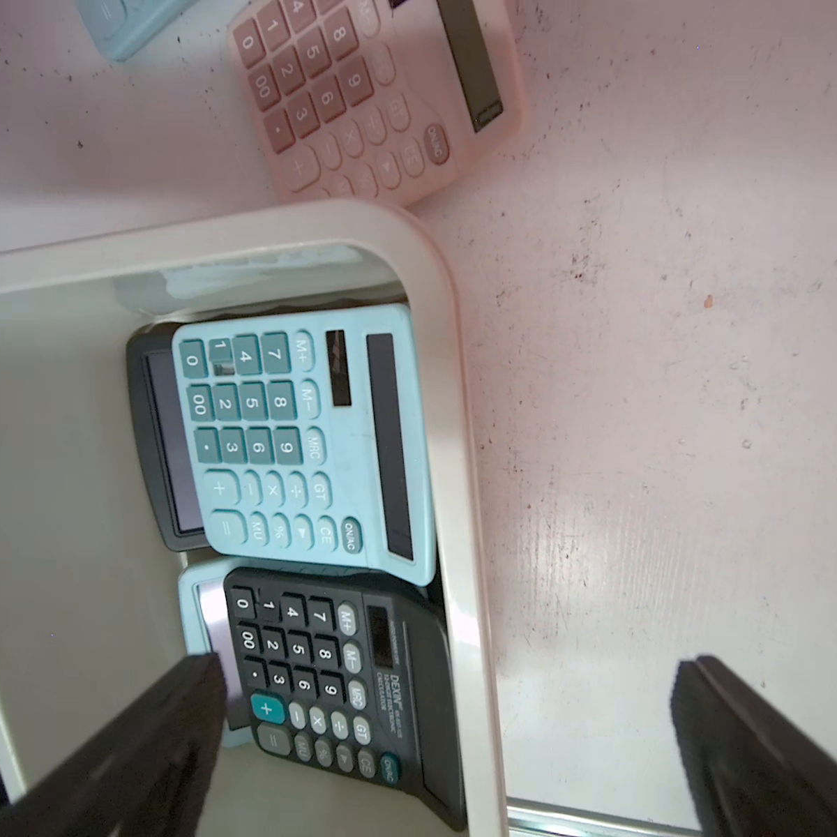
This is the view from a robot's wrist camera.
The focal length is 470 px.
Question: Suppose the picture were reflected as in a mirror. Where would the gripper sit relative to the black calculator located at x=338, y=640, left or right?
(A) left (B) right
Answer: A

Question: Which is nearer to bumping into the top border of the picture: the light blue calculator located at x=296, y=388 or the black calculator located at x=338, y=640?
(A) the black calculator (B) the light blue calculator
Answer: B

